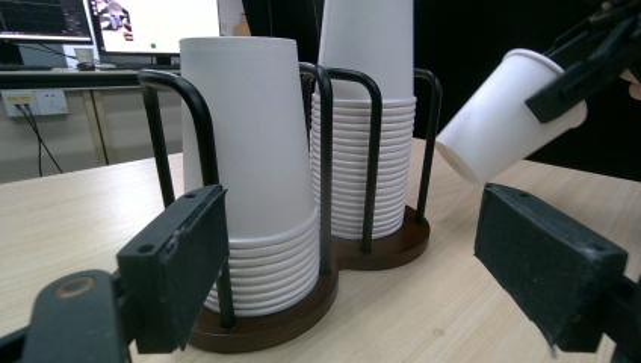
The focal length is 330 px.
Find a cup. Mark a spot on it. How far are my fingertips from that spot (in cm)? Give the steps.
Where the fingertips would meet: at (350, 200), depth ≈ 11.2 cm
Cup: at (495, 132), depth ≈ 24.3 cm
Forward = object depth - fingertip depth = 24.3 - 11.2 = 13.1 cm
Right of the fingertips ≈ 12.1 cm
Down from the fingertips ≈ -4.3 cm
Straight-line distance = sqrt(forward^2 + right^2 + down^2) = sqrt(13.1^2 + 12.1^2 + (-4.3)^2) = 18.3 cm
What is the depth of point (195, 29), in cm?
172.8
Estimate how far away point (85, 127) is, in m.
1.310
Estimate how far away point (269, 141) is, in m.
0.148
